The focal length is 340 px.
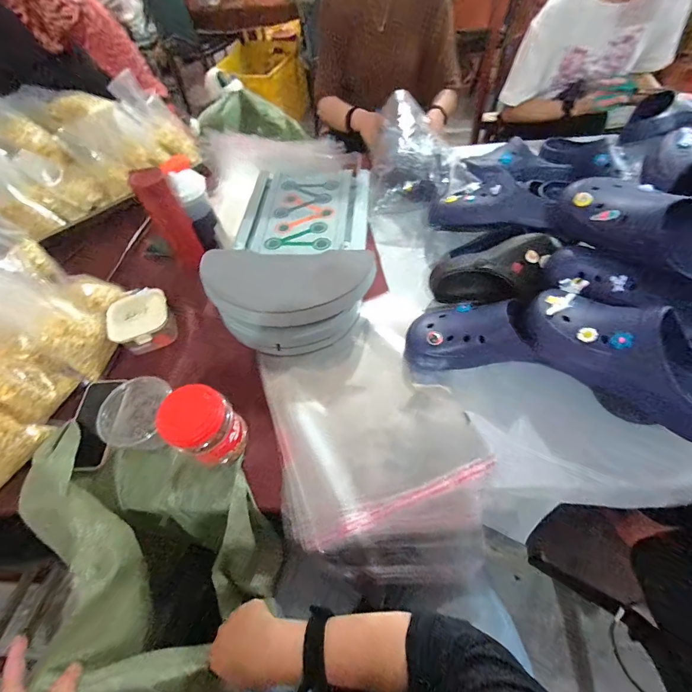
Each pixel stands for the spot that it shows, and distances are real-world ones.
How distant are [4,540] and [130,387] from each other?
0.662 metres

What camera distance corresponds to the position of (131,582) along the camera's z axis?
476mm

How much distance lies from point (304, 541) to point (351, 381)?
26.0 centimetres

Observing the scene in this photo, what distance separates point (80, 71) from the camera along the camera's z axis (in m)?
0.883

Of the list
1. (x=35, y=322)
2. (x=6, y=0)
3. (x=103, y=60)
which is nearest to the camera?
(x=35, y=322)

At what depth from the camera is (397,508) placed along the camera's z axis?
1.641 feet

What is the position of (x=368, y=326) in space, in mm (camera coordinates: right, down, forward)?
(44, -39, 668)

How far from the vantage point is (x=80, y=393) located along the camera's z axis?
24.50 inches

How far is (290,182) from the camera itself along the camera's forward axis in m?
0.838

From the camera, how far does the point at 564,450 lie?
51.4 cm

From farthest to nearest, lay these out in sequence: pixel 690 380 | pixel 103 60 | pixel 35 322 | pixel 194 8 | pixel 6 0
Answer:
pixel 194 8 > pixel 103 60 > pixel 6 0 > pixel 35 322 > pixel 690 380

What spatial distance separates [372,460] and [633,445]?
0.382 metres

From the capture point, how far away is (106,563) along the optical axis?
43.5 centimetres

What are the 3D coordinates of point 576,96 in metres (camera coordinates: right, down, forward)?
(0.659, -0.713, 0.969)

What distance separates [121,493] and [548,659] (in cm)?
106.8

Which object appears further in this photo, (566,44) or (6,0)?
(566,44)

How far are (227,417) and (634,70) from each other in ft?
4.505

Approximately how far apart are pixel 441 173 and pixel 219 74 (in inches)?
42.97

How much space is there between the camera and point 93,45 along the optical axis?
0.854 meters

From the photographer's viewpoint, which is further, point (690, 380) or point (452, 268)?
point (452, 268)

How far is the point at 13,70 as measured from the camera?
80.1 cm

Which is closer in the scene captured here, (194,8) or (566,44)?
(566,44)

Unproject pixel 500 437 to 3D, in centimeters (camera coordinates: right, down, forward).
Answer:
(24.4, 14.5, 53.7)
